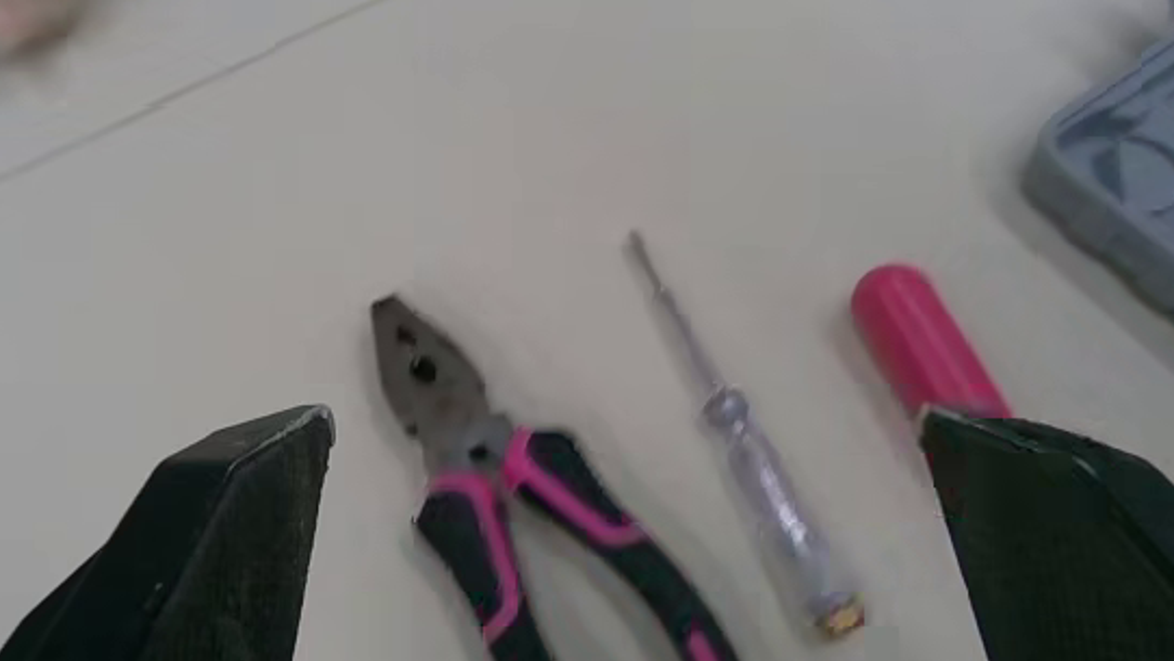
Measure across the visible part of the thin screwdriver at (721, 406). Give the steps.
Actual size: about 13.2 cm
Endpoints: (628, 242), (847, 630)
Apparent size = sqrt((847 - 628)^2 + (630 - 242)^2) = 446 px
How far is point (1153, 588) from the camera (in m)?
0.07
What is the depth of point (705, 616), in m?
0.21
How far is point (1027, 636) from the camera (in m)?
0.08
